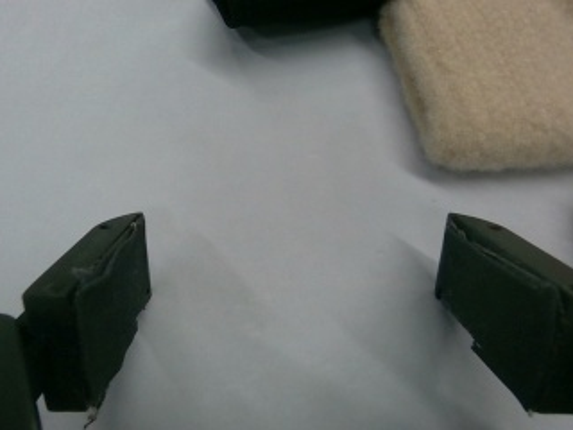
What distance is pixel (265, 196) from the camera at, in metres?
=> It's roughly 0.119 m from the lens.
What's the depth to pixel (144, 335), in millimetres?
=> Its depth is about 97 mm.
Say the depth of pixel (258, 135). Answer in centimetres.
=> 13.0 cm from the camera.
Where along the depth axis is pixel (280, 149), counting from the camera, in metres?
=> The depth is 0.128 m.
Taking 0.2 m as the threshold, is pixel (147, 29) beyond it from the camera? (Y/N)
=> N.
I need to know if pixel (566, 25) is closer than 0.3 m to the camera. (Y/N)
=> Y.
